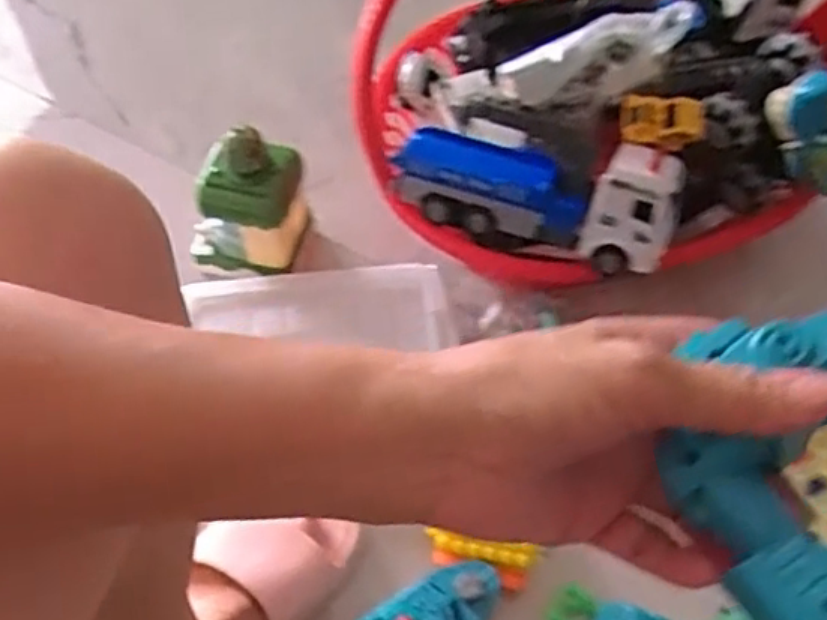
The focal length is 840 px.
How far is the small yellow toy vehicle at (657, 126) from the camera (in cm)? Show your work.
Endpoints: (618, 121), (705, 125)
True size ≈ 6.5 cm
Size in pixels = √((705 − 618)² + (125 − 121)²) = 87 px
Depth = focal length × true size / size in pixels = 840 × 6.5 / 87 = 62.8 cm
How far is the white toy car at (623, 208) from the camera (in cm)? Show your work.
Endpoints: (655, 149), (612, 274)
True size ≈ 9.7 cm
Size in pixels = √((655 − 612)² + (274 − 149)²) = 132 px
Depth = focal length × true size / size in pixels = 840 × 9.7 / 132 = 61.7 cm
